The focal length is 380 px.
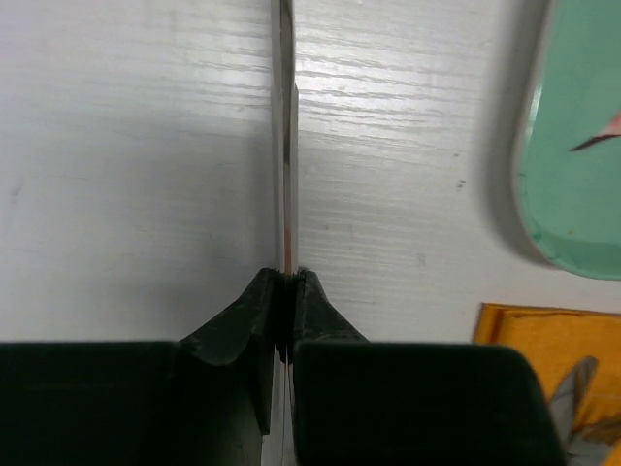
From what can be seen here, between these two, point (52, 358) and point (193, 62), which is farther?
point (193, 62)

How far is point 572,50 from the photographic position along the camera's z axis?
133mm

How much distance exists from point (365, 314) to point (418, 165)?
0.062 metres

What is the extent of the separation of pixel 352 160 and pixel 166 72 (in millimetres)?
70

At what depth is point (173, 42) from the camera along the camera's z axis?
0.124 metres

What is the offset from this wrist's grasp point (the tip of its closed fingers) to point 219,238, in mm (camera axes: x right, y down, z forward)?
(-26, -16, -8)

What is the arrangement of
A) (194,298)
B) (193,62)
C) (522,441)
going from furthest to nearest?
(194,298) > (193,62) > (522,441)

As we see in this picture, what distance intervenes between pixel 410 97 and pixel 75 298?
145 mm

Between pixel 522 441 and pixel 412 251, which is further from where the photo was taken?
pixel 412 251

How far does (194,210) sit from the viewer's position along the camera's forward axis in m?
0.138

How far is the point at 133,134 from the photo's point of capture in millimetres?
130

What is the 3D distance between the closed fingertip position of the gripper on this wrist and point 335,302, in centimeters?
2.1

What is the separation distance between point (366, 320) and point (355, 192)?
0.173ft

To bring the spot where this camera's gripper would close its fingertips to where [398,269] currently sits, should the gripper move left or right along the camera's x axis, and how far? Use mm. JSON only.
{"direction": "right", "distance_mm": 43}

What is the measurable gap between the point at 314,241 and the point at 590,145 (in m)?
0.110

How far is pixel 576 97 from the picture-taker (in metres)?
0.137

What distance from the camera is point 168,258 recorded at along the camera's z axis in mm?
142

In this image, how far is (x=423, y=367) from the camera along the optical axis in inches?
1.27

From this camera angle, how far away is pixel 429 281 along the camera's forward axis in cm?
15.3

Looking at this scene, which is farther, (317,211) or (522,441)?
(317,211)

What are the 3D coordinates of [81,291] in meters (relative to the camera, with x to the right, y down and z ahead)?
(-0.084, 0.021, 0.143)

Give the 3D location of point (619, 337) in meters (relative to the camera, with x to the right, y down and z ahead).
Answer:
(0.136, 0.043, 0.162)

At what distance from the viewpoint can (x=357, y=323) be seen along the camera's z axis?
0.155 metres

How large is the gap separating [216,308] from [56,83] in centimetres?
9.5

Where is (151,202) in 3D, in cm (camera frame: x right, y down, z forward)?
(-5.4, -1.2, 13.7)

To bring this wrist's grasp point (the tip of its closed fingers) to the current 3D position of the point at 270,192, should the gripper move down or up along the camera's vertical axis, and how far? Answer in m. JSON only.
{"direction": "up", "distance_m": 0.033}

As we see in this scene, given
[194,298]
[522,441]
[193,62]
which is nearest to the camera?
[522,441]
